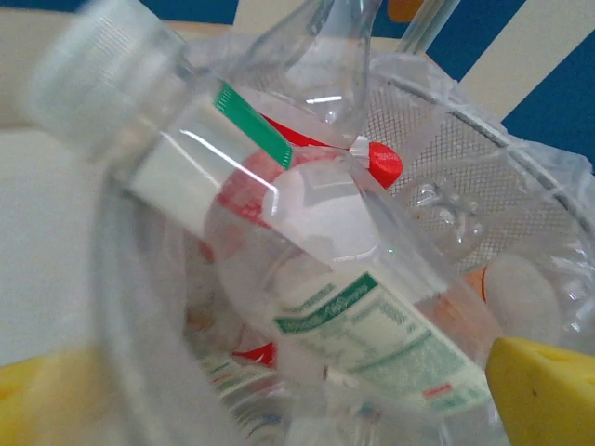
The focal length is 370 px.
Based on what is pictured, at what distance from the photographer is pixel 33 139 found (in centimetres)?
42.8

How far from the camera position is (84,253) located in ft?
1.226

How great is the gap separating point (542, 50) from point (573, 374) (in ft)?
2.241

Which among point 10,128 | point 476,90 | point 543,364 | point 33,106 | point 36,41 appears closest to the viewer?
point 543,364

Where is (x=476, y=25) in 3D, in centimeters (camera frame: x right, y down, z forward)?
(31.7, -35.0, 64.3)

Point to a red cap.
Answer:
(383, 161)

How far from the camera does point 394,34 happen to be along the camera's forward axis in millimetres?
696

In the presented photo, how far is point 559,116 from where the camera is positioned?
22.92 inches

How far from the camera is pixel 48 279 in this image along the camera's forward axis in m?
0.346

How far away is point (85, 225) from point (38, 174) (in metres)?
0.085

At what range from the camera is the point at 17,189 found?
386mm

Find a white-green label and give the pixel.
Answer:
[353, 308]

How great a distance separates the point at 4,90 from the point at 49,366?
47.1cm

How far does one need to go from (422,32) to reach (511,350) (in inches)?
29.90

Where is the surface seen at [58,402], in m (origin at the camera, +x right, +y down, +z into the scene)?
(-0.047, 0.036, 0.071)

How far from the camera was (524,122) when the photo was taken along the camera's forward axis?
621 millimetres

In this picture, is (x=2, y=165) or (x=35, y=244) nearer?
(x=35, y=244)

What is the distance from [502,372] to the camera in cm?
8.7

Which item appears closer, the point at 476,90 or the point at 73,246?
the point at 73,246
